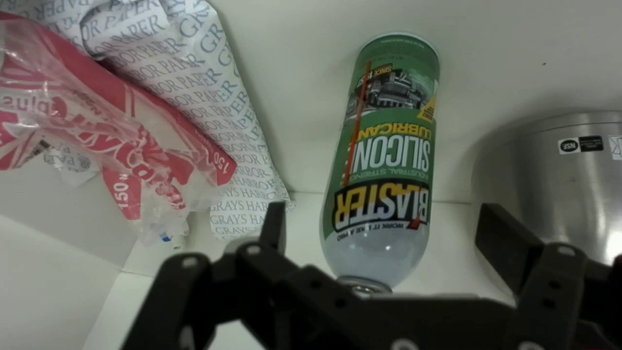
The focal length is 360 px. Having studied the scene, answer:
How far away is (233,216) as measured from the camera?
0.455 meters

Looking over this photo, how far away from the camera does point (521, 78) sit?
0.269 metres

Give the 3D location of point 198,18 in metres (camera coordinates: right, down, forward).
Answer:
(-0.079, -0.108, 0.243)

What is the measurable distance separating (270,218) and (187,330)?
6.1 cm

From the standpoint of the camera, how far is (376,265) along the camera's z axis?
187 millimetres

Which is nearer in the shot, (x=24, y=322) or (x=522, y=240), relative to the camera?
(x=522, y=240)

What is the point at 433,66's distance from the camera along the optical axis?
256mm

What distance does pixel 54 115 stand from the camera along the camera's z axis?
10.14 inches

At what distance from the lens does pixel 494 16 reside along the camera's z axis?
0.758ft

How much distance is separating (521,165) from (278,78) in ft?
0.704

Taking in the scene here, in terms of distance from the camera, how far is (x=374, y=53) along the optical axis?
10.17 inches

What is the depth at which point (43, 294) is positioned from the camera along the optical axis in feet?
1.406

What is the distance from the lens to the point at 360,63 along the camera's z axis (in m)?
0.266

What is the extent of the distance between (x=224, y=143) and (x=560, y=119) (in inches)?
11.63

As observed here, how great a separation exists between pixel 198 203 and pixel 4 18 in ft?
0.688

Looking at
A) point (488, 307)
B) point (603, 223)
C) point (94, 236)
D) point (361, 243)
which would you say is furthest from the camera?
point (94, 236)

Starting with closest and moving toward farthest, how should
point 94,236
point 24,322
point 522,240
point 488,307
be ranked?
point 488,307 → point 522,240 → point 24,322 → point 94,236

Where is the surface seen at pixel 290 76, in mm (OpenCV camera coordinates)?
(-20, -89, 318)

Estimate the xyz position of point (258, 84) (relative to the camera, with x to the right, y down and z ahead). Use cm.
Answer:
(-5.2, -8.6, 33.3)

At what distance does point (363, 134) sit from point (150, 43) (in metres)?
0.166

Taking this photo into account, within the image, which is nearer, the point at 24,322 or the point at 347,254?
the point at 347,254

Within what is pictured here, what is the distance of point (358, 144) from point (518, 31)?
0.441 feet
